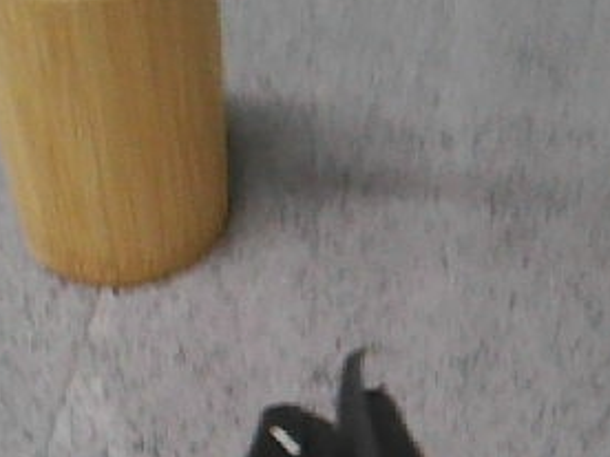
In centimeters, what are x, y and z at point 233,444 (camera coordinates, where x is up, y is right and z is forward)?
(-6.9, -2.3, 35.3)

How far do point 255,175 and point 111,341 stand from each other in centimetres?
9.7

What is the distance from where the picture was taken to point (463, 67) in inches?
19.38

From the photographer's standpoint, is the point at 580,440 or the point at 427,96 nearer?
the point at 580,440

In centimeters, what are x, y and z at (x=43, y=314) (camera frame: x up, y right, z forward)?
(-3.1, -9.4, 39.2)

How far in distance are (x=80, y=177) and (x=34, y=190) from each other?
23 mm

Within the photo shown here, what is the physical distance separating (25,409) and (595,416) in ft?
0.615

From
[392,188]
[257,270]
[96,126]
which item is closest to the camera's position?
[96,126]

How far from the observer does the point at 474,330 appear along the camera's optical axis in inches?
15.17

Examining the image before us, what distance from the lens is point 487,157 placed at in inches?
17.66

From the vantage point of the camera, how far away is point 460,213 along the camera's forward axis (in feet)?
1.398

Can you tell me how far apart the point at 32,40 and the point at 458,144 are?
0.651ft

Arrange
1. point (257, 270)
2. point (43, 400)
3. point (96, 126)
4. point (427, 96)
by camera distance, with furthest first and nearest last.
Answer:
point (427, 96) > point (257, 270) > point (43, 400) > point (96, 126)

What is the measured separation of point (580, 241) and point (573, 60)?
0.115 metres

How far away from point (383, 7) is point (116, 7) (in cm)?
23.6

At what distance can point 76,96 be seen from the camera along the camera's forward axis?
0.334 meters

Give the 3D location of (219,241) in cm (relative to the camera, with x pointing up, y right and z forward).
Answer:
(-0.5, -3.3, 41.6)

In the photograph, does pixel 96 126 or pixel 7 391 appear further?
pixel 7 391

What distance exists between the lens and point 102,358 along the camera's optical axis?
377 mm

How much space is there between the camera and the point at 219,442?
0.354m

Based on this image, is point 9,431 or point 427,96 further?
point 427,96

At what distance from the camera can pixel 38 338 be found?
1.258 ft

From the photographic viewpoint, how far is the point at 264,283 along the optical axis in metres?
0.401
